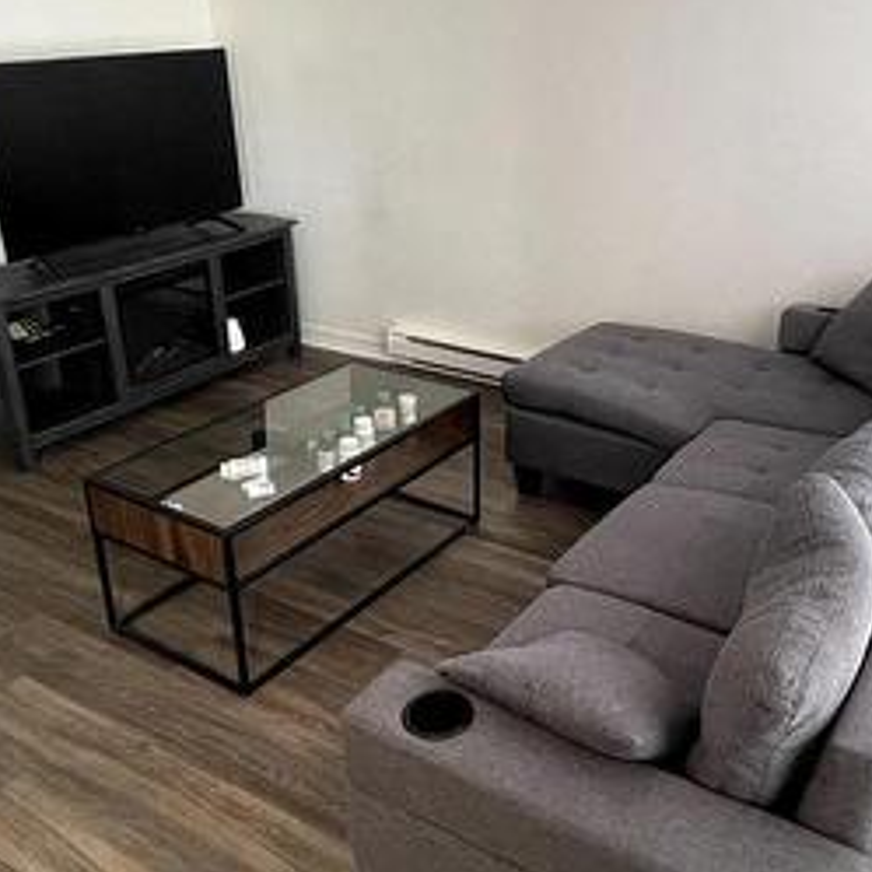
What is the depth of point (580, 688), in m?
1.423
